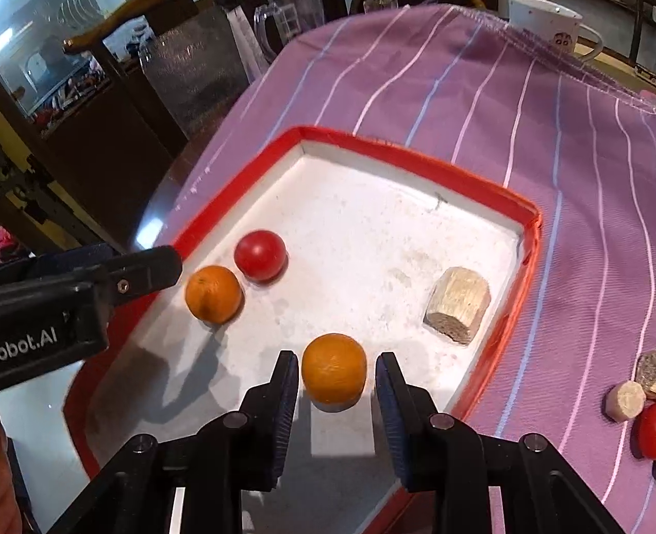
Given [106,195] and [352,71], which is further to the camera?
[106,195]

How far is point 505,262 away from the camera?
17.1 cm

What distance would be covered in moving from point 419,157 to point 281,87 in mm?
178

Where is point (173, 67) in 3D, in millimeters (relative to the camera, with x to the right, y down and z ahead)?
(-294, -382, 464)

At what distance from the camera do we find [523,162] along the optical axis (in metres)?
0.202

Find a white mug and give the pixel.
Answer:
(550,26)

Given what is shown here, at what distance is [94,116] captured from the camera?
70.3 centimetres

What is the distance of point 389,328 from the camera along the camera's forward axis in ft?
0.552

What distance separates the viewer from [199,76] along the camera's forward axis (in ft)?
1.678

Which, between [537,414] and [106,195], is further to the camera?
[106,195]

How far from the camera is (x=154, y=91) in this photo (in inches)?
18.81

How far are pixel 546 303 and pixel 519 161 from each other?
0.382 feet

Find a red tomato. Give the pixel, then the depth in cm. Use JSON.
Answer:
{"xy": [260, 255], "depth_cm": 18.6}

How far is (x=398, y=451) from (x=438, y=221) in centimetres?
15.7

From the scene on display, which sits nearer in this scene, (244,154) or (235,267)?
(235,267)

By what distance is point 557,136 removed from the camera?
0.215m

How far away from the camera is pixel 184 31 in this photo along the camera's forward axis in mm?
431

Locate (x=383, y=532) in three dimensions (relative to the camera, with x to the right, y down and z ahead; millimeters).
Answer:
(22, 108, 94)

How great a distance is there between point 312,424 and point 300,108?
264 mm

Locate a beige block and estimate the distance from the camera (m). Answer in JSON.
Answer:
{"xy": [457, 304], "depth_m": 0.142}

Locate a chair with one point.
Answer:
[127, 8]
